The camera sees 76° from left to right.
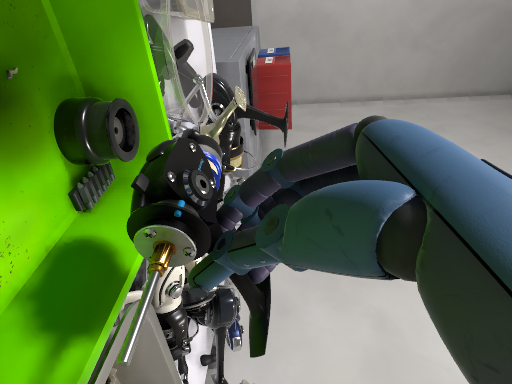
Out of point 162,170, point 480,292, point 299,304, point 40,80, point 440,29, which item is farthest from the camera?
point 440,29

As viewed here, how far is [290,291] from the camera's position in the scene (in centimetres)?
76.5

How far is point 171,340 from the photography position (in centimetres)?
33.2

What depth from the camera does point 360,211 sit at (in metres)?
0.088

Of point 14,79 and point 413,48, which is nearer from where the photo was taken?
point 14,79

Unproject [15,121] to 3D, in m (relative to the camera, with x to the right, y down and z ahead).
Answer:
(-0.136, -0.040, 0.186)

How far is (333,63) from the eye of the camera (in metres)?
1.792

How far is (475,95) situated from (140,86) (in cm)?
209.7

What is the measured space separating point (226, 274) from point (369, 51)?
187.2cm

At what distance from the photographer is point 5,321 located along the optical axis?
17.0cm

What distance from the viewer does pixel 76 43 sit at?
22.9cm

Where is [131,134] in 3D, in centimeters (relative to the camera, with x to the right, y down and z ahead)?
(-9.5, -4.4, 25.2)

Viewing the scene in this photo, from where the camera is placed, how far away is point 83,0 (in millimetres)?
216

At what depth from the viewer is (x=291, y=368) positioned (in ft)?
2.008

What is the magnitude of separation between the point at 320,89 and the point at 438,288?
6.324 feet

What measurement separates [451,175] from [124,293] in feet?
0.612

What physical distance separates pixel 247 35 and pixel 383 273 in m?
1.187

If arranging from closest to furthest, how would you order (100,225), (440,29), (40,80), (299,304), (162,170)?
(162,170) < (40,80) < (100,225) < (299,304) < (440,29)

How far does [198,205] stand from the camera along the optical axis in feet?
0.516

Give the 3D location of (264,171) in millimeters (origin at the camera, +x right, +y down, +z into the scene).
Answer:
(4, -11, 172)

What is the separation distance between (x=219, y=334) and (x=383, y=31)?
1.773 meters

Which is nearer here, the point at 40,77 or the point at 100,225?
the point at 40,77

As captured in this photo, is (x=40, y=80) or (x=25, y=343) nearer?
(x=25, y=343)
